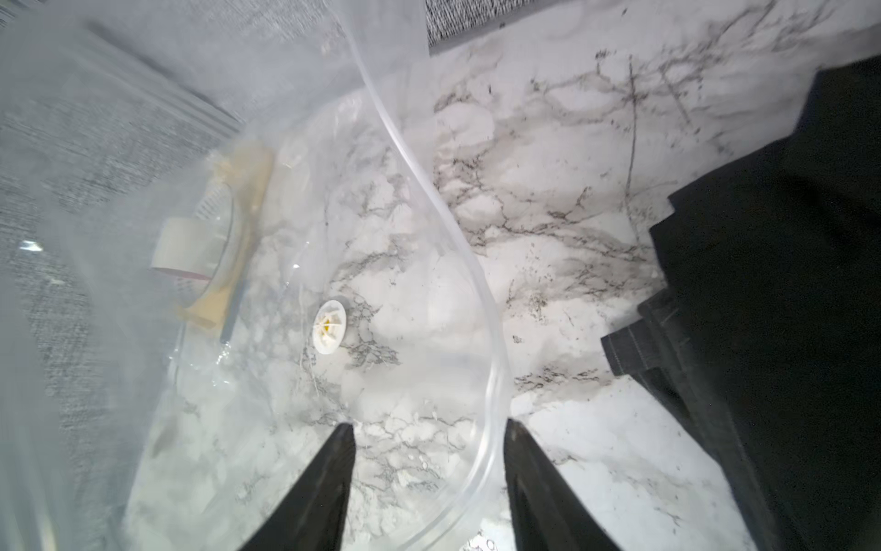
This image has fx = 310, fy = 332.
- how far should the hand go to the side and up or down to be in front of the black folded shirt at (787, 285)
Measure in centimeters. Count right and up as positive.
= 14.3, 2.6
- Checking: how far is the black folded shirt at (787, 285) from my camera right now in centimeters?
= 12.4
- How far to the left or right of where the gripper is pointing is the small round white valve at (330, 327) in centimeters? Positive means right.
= -11.5
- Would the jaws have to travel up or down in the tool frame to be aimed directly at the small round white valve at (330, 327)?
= down
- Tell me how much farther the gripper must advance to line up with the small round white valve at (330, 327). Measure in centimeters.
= 22.3
